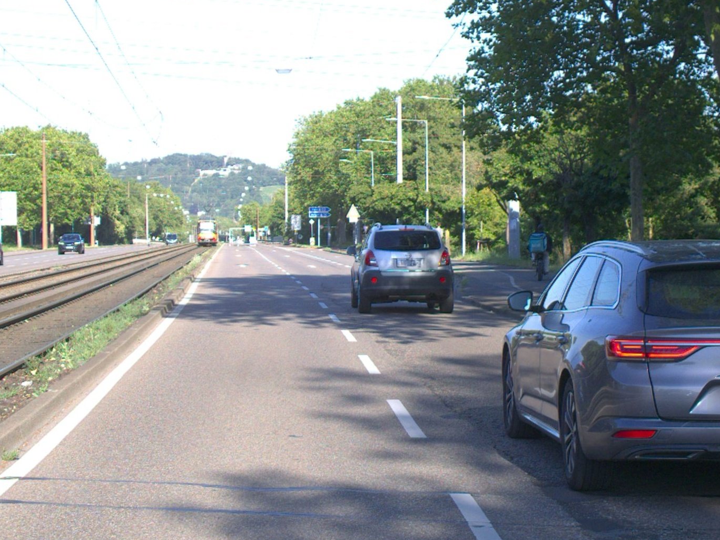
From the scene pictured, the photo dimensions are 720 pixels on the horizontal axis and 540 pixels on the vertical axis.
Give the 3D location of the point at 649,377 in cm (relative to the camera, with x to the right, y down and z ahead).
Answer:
(146, 54, 917)

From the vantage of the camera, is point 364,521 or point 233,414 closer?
point 364,521

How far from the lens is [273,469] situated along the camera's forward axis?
11.9 meters

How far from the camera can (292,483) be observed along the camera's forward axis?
11170 millimetres

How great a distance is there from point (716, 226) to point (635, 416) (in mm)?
53806

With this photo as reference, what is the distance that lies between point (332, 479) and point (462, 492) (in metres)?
0.96

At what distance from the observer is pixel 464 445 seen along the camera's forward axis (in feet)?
44.0

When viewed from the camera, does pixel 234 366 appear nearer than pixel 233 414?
No

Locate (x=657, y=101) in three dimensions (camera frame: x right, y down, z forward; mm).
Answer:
(7401, -4172, 45236)

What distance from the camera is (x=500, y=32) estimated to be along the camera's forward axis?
4327cm

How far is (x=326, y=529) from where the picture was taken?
30.6 feet

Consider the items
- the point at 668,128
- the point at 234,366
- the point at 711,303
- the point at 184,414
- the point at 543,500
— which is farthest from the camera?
the point at 668,128

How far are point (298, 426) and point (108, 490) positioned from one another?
398 centimetres

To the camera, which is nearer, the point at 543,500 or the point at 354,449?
the point at 543,500

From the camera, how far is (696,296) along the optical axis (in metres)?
9.27

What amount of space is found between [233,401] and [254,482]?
549 centimetres

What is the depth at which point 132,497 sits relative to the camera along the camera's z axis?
34.2ft

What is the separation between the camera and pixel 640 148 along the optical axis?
45130mm

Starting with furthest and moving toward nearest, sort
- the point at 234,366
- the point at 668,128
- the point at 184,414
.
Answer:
the point at 668,128, the point at 234,366, the point at 184,414

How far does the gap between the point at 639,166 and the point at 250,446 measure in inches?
1308

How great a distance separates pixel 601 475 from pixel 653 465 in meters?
0.82

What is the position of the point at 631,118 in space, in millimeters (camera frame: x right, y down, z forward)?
(6420, -3557, 42946)

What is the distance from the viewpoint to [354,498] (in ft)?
34.2
